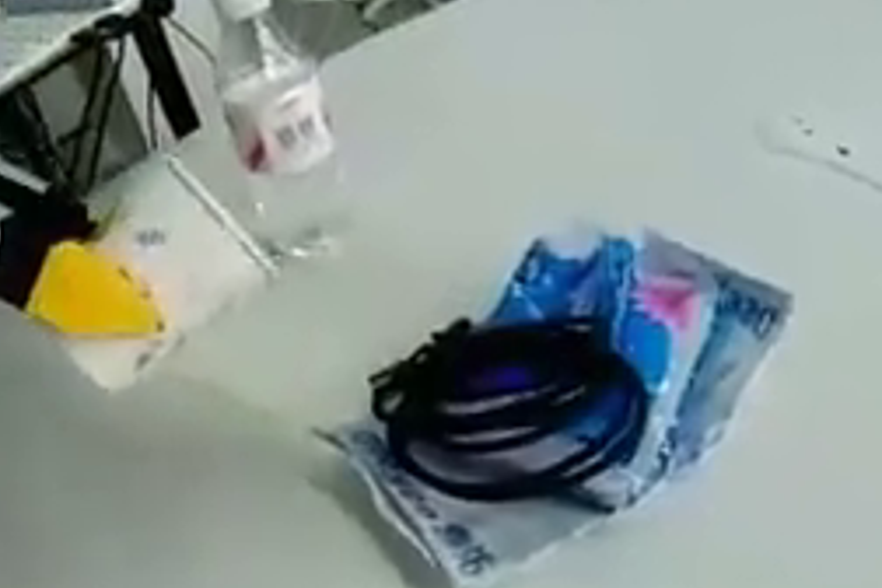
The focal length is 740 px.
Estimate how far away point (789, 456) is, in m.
0.28
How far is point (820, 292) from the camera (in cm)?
34.4
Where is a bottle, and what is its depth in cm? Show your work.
Position in the image: (271, 78)
Edges: (230, 126), (322, 103)
Apparent span = √((322 - 230)² + (126 - 103)²) = 95 px
Real span ≈ 5.3 cm
Depth = focal length × real span / apparent span = 740 × 5.3 / 95 = 41.3 cm
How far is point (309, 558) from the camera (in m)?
0.30
